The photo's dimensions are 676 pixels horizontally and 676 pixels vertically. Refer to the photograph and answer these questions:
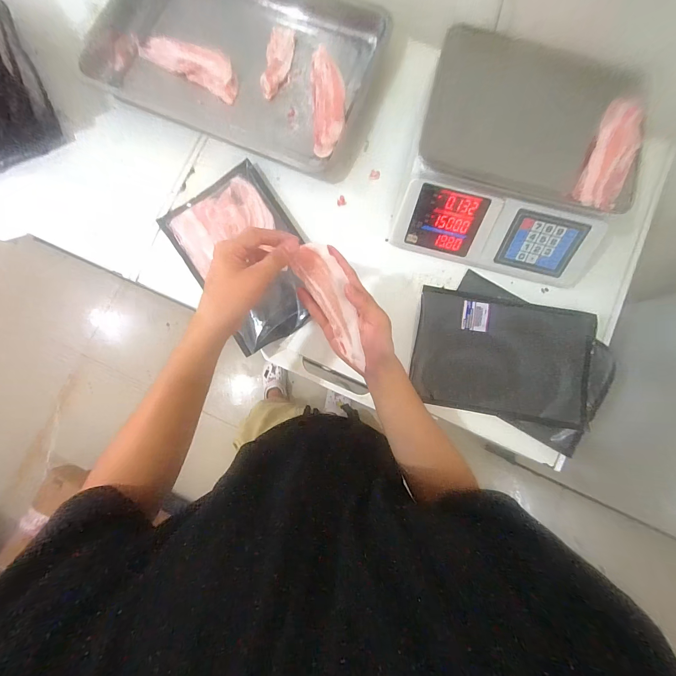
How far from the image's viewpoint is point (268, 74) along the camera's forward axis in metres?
0.591

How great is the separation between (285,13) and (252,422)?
83.4 centimetres

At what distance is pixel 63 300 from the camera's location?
162.2 cm

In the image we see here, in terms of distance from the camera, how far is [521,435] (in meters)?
0.541

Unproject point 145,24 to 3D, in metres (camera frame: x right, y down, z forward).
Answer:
(-0.357, -0.583, 0.588)

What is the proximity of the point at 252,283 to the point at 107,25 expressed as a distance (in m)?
0.643

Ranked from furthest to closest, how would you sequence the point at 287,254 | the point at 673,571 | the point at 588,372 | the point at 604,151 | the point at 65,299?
1. the point at 65,299
2. the point at 673,571
3. the point at 588,372
4. the point at 604,151
5. the point at 287,254

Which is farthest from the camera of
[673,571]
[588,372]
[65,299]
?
[65,299]

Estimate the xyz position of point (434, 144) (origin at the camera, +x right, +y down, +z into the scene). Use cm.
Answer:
(15.8, -31.8, 51.9)

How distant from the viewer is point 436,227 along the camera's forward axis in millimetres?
536

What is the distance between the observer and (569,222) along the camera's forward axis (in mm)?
500

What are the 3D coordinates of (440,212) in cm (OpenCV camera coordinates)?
(16.8, -20.7, 52.1)

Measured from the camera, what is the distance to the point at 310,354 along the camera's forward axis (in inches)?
22.07

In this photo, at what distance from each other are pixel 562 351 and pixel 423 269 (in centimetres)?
28.0

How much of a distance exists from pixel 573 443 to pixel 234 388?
1402mm

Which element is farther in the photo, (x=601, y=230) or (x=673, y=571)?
(x=673, y=571)

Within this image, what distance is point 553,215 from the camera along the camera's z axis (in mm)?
499

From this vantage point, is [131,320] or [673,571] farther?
[131,320]

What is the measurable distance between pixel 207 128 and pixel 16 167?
351mm

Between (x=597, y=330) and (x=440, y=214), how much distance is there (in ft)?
1.102

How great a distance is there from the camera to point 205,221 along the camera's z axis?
555mm

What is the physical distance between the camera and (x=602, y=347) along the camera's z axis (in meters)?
0.542
